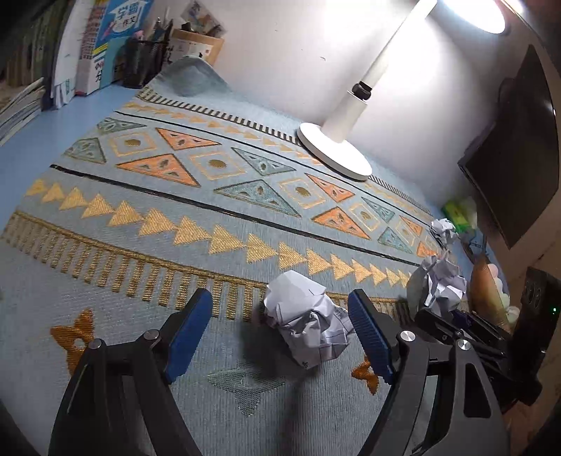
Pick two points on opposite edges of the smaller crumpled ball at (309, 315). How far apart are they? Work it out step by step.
Actual span ≈ 3.5 cm
Opposite edges: (281, 336), (331, 299)
Apparent span = √((331 - 281)² + (336 - 299)²) = 62 px
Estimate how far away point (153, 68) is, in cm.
24.9
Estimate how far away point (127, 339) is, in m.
0.085
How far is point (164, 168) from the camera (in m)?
0.172
